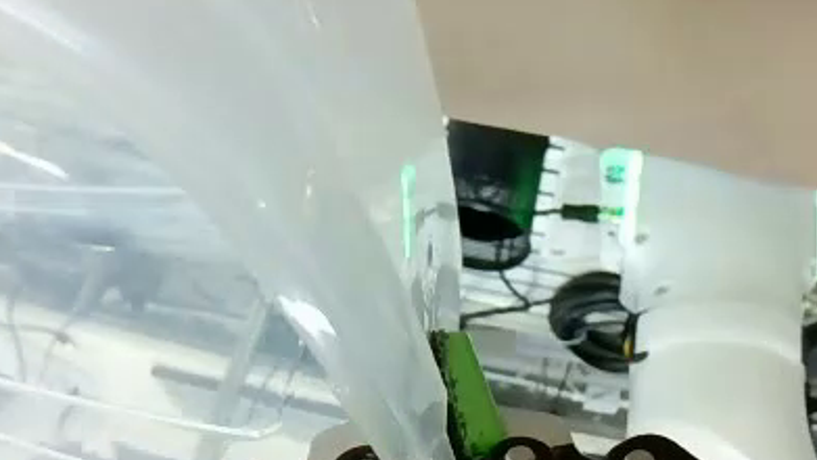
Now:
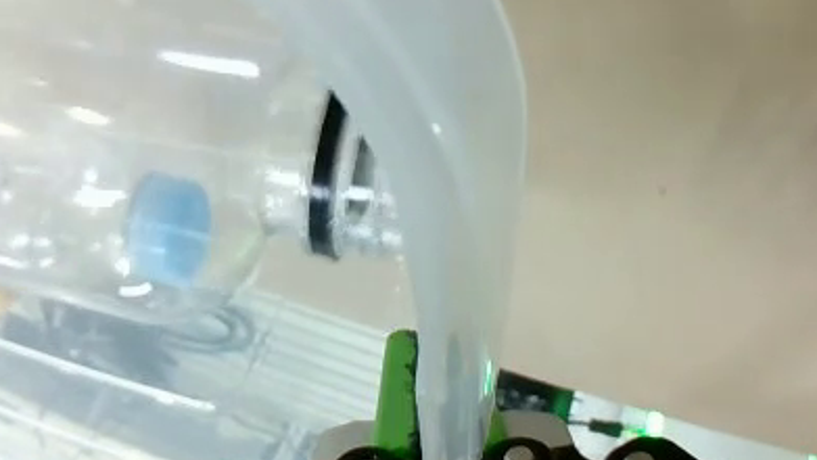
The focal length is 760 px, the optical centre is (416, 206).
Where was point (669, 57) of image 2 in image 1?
out of view
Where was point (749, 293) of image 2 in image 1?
out of view
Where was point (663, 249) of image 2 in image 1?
out of view
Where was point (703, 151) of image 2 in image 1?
out of view
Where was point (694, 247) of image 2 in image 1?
out of view
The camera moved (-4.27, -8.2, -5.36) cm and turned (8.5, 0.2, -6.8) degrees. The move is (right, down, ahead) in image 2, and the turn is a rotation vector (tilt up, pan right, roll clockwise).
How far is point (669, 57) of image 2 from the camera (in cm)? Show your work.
In image 1: out of view, so can't triangulate
Depth by eye ~ 25.4 cm
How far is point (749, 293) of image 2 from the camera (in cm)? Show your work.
In image 1: out of view, so can't triangulate
Depth by eye ~ 31.8 cm
